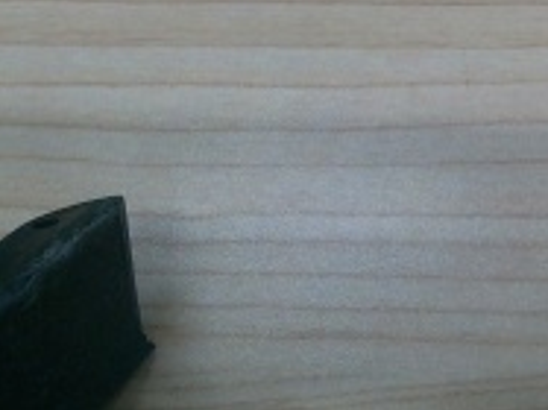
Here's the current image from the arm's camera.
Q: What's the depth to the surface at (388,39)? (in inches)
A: 6.3 inches
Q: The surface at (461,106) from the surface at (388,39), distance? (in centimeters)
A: 2.7 centimeters
